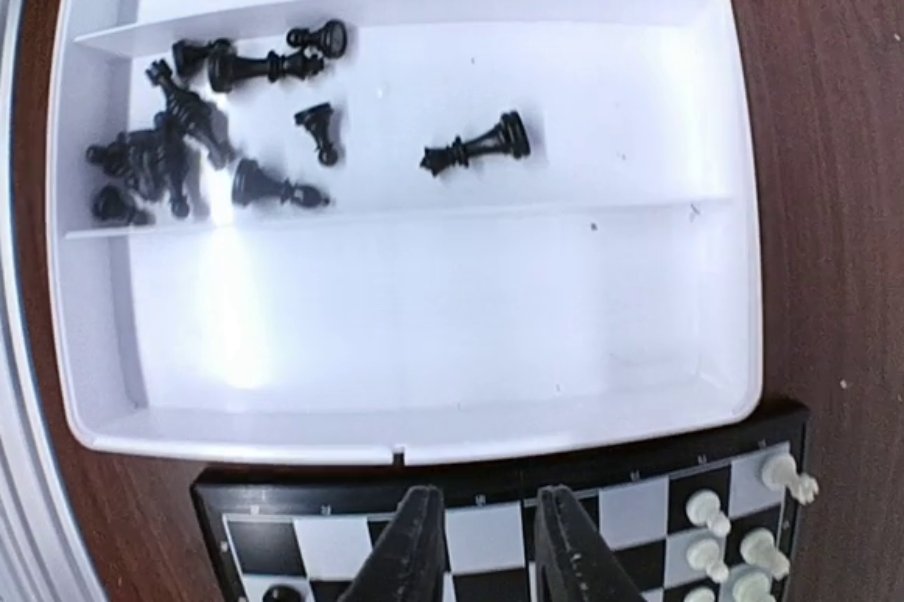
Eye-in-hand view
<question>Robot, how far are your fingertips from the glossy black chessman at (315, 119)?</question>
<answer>15.6 cm</answer>
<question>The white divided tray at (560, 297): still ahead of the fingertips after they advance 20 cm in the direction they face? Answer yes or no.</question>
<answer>No</answer>
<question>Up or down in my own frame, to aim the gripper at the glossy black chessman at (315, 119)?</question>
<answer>Up</answer>
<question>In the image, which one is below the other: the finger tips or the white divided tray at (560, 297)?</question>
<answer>The finger tips</answer>
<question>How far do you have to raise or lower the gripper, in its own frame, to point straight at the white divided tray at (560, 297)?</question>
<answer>Down by 2.1 cm</answer>
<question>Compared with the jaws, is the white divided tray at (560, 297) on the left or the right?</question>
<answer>Right</answer>
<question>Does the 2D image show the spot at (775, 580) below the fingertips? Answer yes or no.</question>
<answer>Yes</answer>
